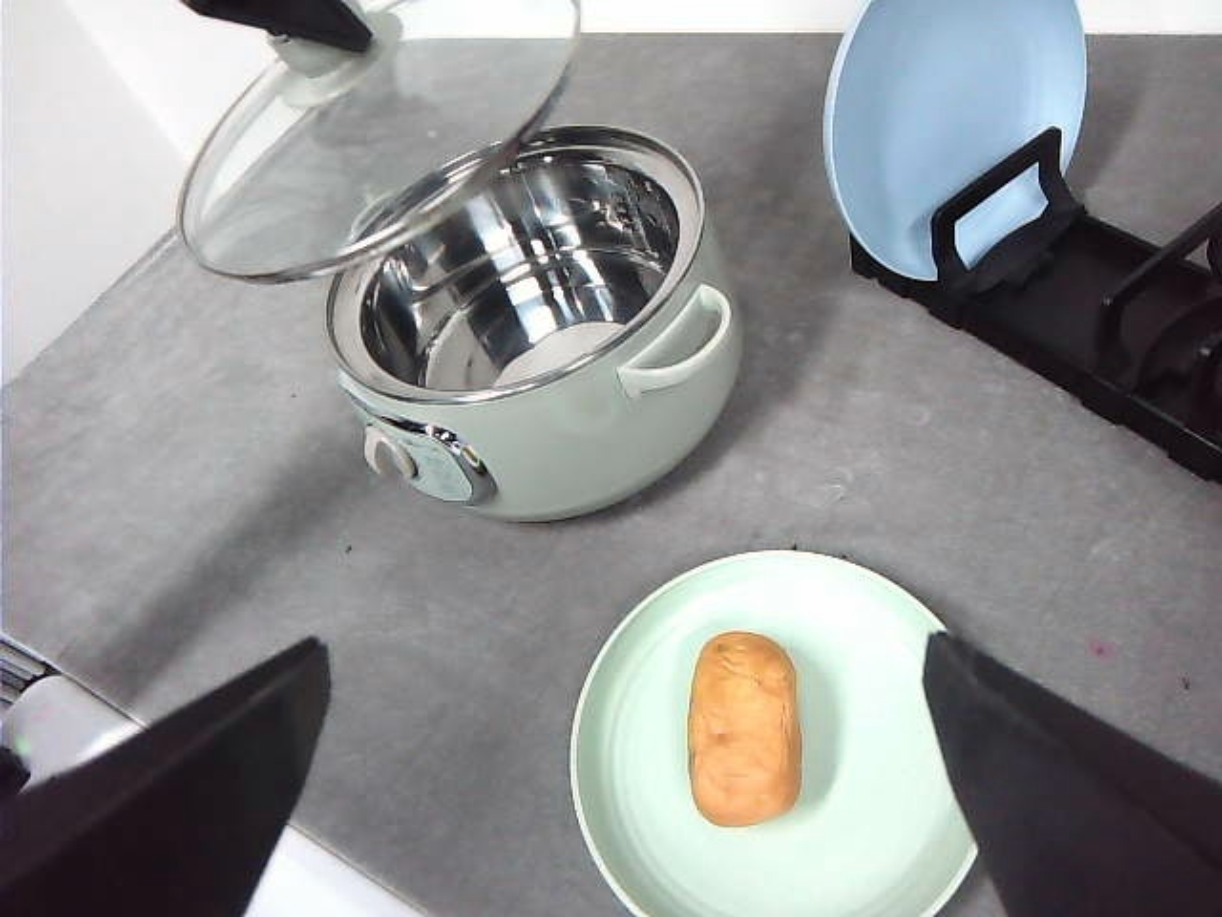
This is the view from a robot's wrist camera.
> Report the vector from the camera to the potato as three numbers in meters, with axes x right, y forward, z up.
(0.053, 0.392, -0.126)
